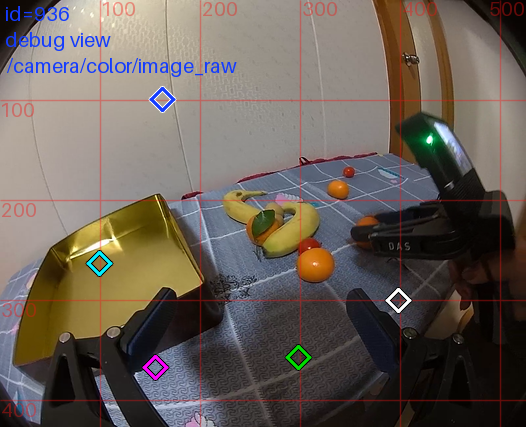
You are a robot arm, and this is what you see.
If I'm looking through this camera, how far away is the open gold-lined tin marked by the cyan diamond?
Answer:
Around 25.7 centimeters.
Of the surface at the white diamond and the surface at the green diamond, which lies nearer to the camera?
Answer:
The surface at the green diamond.
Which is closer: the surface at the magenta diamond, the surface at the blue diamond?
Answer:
The surface at the magenta diamond.
